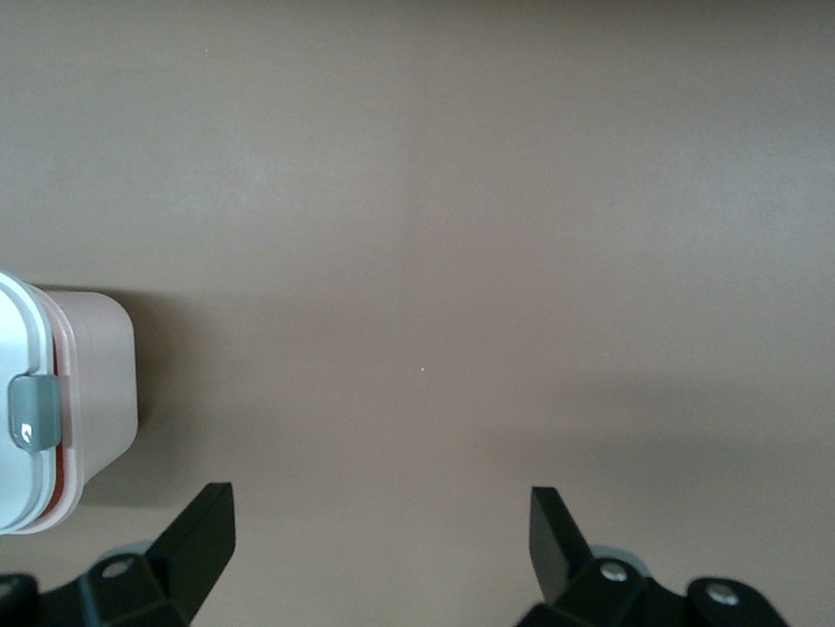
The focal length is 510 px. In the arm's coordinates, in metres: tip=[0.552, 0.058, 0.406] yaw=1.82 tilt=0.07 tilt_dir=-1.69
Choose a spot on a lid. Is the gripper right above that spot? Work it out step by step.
Lid: at (30, 392)
Spot straight below the gripper: (430, 335)
Error right in the picture ≈ -0.336 m
Error up in the picture ≈ -0.027 m
Picture right, in the arm's axes = (cos(yaw), sin(yaw)) = (cos(1.82), sin(1.82)) = (-0.247, 0.969)
Picture up, in the arm's axes = (-sin(yaw), cos(yaw)) = (-0.969, -0.247)
Move = error right · picture right + error up · picture up = -0.336 · (-0.247, 0.969) + (-0.027) · (-0.969, -0.247) = (0.109, -0.319) m
Goal = tip + move = (0.552, 0.058) + (0.109, -0.319) = (0.661, -0.261) m
Length of the move = √(0.109² + (-0.319)²) = 0.337 m
Lined up (within 0.02 m)? 0.337 ≥ 0.02, so no
